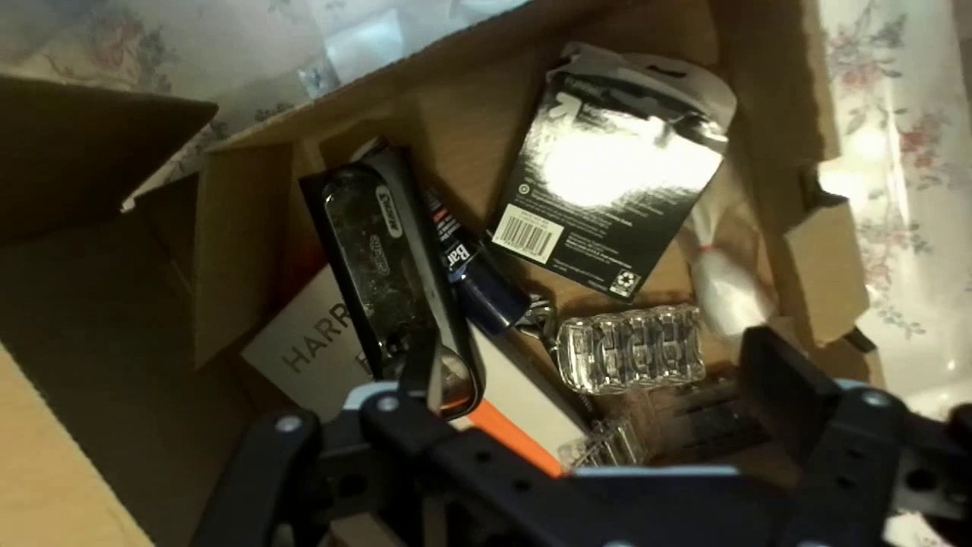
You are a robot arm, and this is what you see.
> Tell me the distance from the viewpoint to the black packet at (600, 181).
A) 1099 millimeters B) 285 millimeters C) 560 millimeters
B) 285 millimeters
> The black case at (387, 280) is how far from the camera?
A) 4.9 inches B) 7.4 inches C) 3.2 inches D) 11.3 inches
D) 11.3 inches
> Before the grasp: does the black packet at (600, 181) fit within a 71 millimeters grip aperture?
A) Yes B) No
B) No
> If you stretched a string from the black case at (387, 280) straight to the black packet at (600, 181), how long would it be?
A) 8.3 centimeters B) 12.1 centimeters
B) 12.1 centimeters
